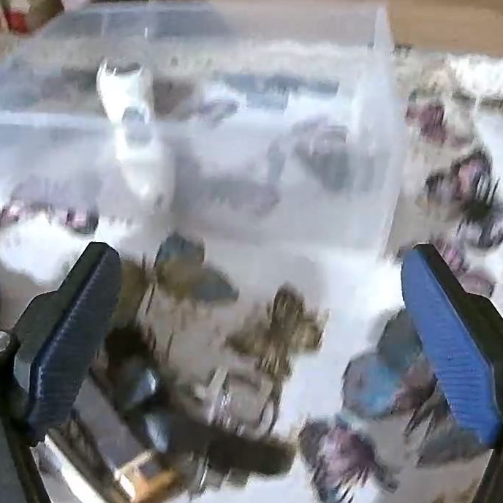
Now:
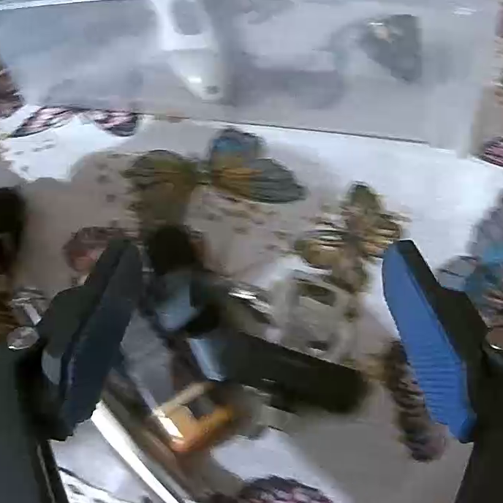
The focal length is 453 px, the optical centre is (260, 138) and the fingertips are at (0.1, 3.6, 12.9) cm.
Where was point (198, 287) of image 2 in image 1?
[149, 373]
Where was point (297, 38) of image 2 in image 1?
[238, 148]
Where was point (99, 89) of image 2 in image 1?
[61, 189]
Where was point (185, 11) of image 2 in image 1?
[135, 122]
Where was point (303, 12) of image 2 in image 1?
[245, 122]
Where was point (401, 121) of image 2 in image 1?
[327, 228]
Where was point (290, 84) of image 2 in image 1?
[229, 193]
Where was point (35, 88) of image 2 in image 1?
[3, 182]
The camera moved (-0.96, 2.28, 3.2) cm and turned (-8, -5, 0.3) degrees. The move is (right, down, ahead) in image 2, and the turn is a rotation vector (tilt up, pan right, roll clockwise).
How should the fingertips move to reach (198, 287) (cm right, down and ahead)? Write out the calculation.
Match in image 1: (149, 373)
Lens distortion: too large to triangulate
Depth ~ 13.4 cm
Right of the camera ~ -1.9 cm
Down from the camera ~ 4.6 cm
Offset = (right, down, depth) - fingertips = (-1.9, 4.6, 13.4) - (0.1, 3.6, 12.9) = (-2.0, 1.0, 0.5) cm
Would the fingertips close on that exact spot? maybe
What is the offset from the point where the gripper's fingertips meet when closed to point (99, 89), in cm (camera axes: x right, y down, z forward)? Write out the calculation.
Match in image 1: (61, 189)
Lens distortion: too large to triangulate
Depth ~ 22.6 cm
Right of the camera ~ -8.4 cm
Down from the camera ~ -2.6 cm
Offset = (right, down, depth) - fingertips = (-8.4, -2.6, 22.6) - (0.1, 3.6, 12.9) = (-8.5, -6.2, 9.7) cm
Would the fingertips close on that exact spot? no
